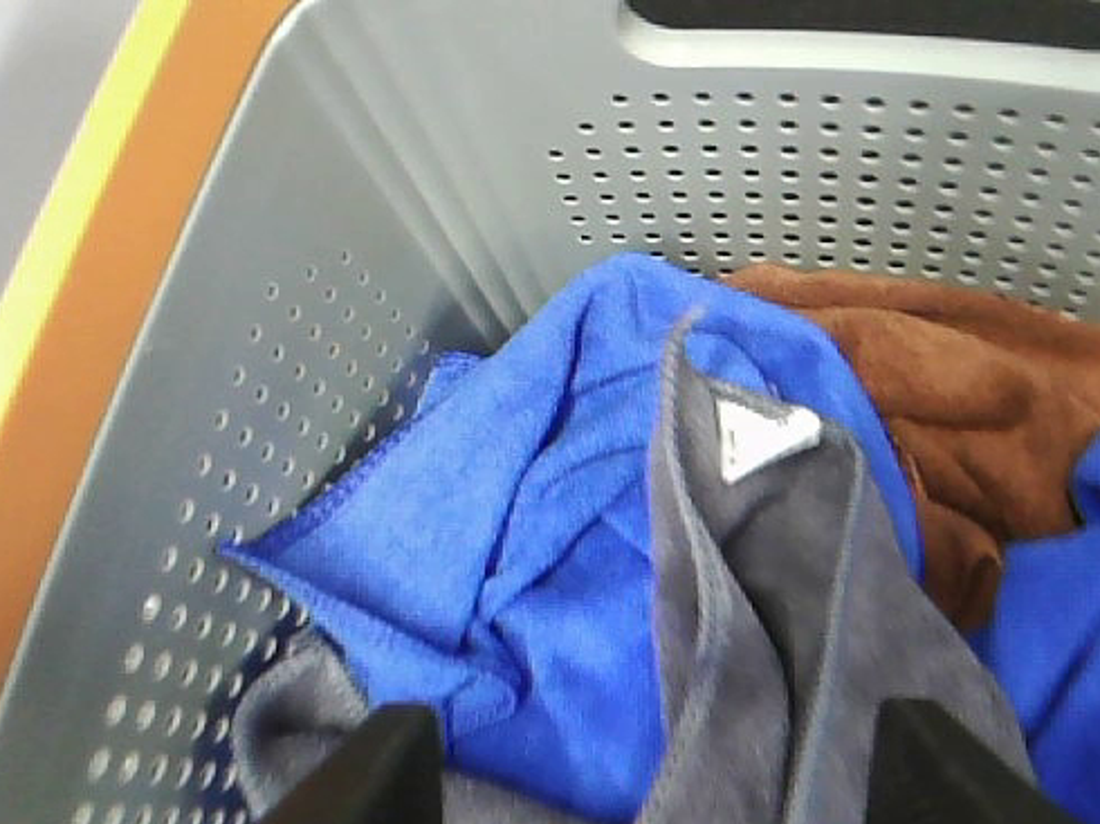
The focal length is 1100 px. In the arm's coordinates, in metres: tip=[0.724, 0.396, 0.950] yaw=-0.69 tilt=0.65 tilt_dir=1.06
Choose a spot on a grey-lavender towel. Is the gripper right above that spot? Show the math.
Grey-lavender towel: pixel (744, 742)
Going straight down, the gripper lands at: (711, 790)
Error right in the picture ≈ 0.007 m
Error up in the picture ≈ 0.009 m
Picture right, in the arm's axes = (cos(yaw), sin(yaw)) = (cos(-0.69), sin(-0.69)) = (0.771, -0.637)
Picture up, in the arm's axes = (-sin(yaw), cos(yaw)) = (0.637, 0.771)
Move = error right · picture right + error up · picture up = 0.007 · (0.771, -0.637) + 0.009 · (0.637, 0.771) = (0.011, 0.002) m
Target = tip + move = (0.724, 0.396) + (0.011, 0.002) = (0.735, 0.398) m
Length of the move = √(0.011² + 0.002²) = 0.011 m
Lined up (within 0.02 m)? 0.011 < 0.02, so yes
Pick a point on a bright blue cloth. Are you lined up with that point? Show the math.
Bright blue cloth: pixel (544, 515)
Going straight down, the gripper lands at: (711, 790)
Error right in the picture ≈ -0.043 m
Error up in the picture ≈ 0.067 m
Picture right, in the arm's axes = (cos(yaw), sin(yaw)) = (cos(-0.69), sin(-0.69)) = (0.771, -0.637)
Picture up, in the arm's axes = (-sin(yaw), cos(yaw)) = (0.637, 0.771)
Move = error right · picture right + error up · picture up = -0.043 · (0.771, -0.637) + 0.067 · (0.637, 0.771) = (0.010, 0.079) m
Target = tip + move = (0.724, 0.396) + (0.010, 0.079) = (0.734, 0.475) m
Length of the move = √(0.010² + 0.079²) = 0.080 m
Lined up (within 0.02 m)? 0.080 ≥ 0.02, so no
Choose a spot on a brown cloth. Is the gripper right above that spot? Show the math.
Brown cloth: pixel (991, 405)
Going straight down, the gripper lands at: (711, 790)
Error right in the picture ≈ 0.075 m
Error up in the picture ≈ 0.107 m
Picture right, in the arm's axes = (cos(yaw), sin(yaw)) = (cos(-0.69), sin(-0.69)) = (0.771, -0.637)
Picture up, in the arm's axes = (-sin(yaw), cos(yaw)) = (0.637, 0.771)
Move = error right · picture right + error up · picture up = 0.075 · (0.771, -0.637) + 0.107 · (0.637, 0.771) = (0.126, 0.035) m
Target = tip + move = (0.724, 0.396) + (0.126, 0.035) = (0.850, 0.431) m
Length of the move = √(0.126² + 0.035²) = 0.131 m
Lined up (within 0.02 m)? 0.131 ≥ 0.02, so no
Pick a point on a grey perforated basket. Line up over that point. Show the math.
Grey perforated basket: pixel (387, 203)
Going straight down, the gripper lands at: (711, 790)
Error right in the picture ≈ -0.081 m
Error up in the picture ≈ 0.142 m
Picture right, in the arm's axes = (cos(yaw), sin(yaw)) = (cos(-0.69), sin(-0.69)) = (0.771, -0.637)
Picture up, in the arm's axes = (-sin(yaw), cos(yaw)) = (0.637, 0.771)
Move = error right · picture right + error up · picture up = -0.081 · (0.771, -0.637) + 0.142 · (0.637, 0.771) = (0.028, 0.161) m
Target = tip + move = (0.724, 0.396) + (0.028, 0.161) = (0.752, 0.557) m
Length of the move = √(0.028² + 0.161²) = 0.163 m
Lined up before the move (within 0.02 m)? 0.163 ≥ 0.02, so no
